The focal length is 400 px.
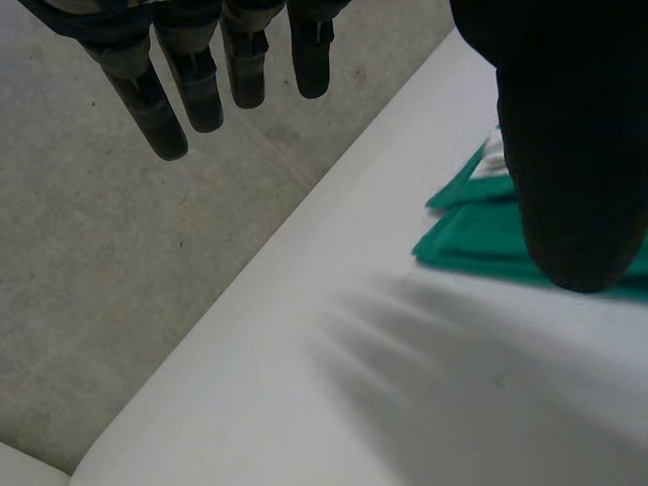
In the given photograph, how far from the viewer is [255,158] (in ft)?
2.112

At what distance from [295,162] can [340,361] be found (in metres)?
0.414

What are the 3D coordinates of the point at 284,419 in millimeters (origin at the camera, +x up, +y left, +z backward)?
(-148, 35, -338)

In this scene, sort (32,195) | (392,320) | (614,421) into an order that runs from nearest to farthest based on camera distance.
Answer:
(614,421) → (392,320) → (32,195)

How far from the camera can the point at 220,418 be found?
0.401 m

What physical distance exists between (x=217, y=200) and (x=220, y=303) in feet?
0.527

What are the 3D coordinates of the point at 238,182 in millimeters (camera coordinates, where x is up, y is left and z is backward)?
(102, 139, -637)

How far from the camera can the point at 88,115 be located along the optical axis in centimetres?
54.8

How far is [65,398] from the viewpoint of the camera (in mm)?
570

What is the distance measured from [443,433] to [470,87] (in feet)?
1.499

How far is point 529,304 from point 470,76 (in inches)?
16.33

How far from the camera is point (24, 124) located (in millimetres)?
520

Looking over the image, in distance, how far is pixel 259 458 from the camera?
32.5cm

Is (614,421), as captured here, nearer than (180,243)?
Yes

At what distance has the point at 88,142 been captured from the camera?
551mm

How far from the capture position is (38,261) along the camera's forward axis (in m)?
0.541

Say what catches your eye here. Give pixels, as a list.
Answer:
- label [495,156]

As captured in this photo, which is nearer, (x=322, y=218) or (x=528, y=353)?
(x=528, y=353)
